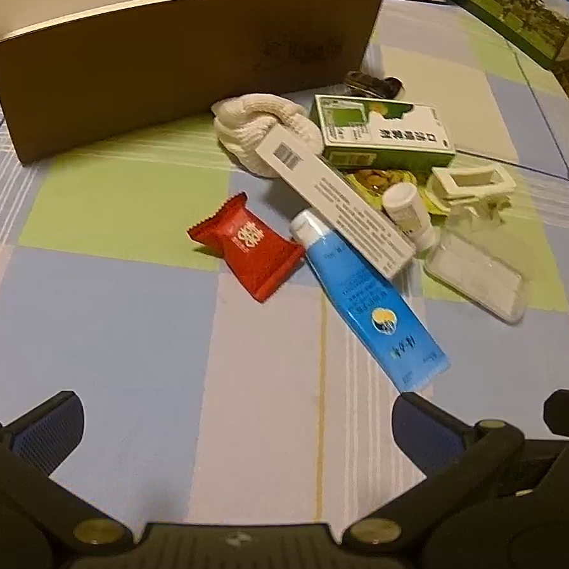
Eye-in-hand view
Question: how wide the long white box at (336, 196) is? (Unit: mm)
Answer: 26 millimetres

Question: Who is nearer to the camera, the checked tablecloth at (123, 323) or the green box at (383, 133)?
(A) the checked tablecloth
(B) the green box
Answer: (A)

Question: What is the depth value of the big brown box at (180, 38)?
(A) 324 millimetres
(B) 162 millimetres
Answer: (A)

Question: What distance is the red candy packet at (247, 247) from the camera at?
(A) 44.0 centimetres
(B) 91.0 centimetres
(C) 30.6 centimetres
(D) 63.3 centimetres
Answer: (C)

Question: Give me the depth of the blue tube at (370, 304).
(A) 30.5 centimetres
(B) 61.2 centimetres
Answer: (A)

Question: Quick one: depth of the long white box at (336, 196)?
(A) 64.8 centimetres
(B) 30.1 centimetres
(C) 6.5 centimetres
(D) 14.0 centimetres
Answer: (B)

